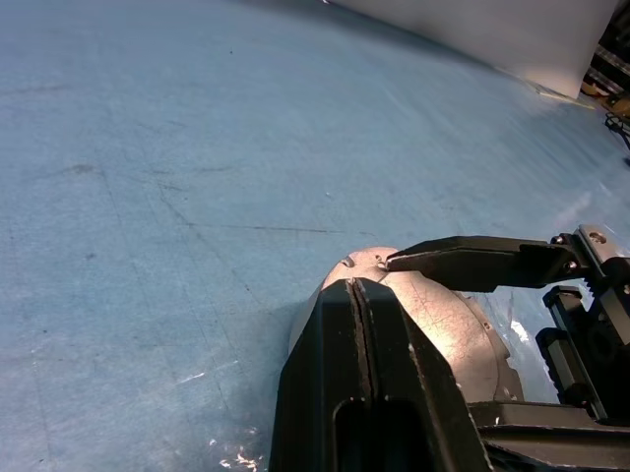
**In this image, is the spot at pixel (x=83, y=80) over 400 millimeters away from the camera?
(a) No
(b) Yes**
a

**Next, the distance between the spot at pixel (x=583, y=442) and the spot at pixel (x=40, y=424).
(a) 70 millimeters
(b) 163 millimeters
(c) 107 millimeters
(d) 46 millimeters**
b

**What's the range from the camera to the spot at pixel (x=324, y=95)?
(a) 580 millimeters
(b) 347 millimeters
(c) 208 millimeters
(d) 969 millimeters**
b

